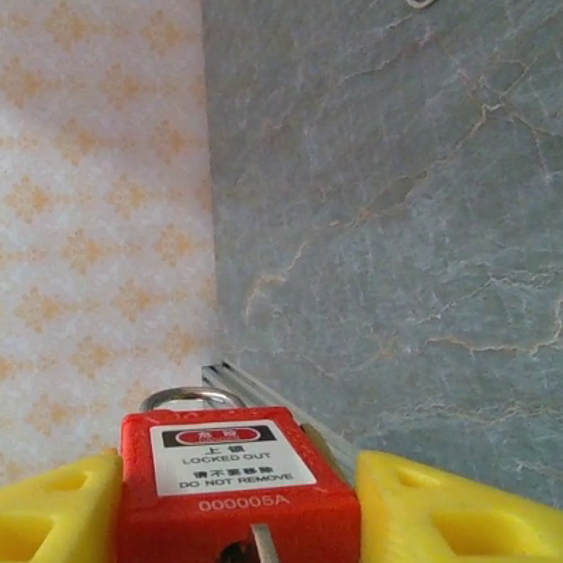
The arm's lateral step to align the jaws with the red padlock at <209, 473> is 0.6 centimeters left.
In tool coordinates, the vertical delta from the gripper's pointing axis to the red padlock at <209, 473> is 0.2 centimeters up.
